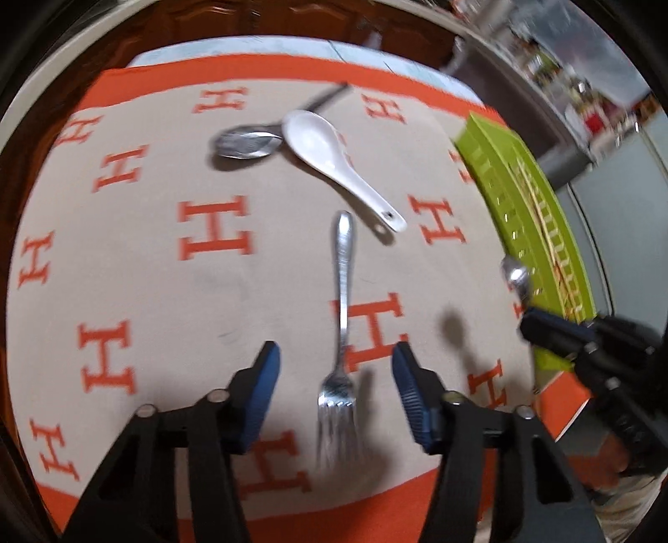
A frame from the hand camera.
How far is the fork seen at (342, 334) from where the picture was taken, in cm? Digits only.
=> 15.0
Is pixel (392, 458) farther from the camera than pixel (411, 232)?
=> nope
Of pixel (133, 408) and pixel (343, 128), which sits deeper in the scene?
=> pixel (343, 128)
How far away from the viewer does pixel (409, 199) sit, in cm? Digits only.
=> 19.7
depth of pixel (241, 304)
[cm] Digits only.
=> 14.0
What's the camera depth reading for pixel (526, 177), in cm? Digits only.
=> 25.5
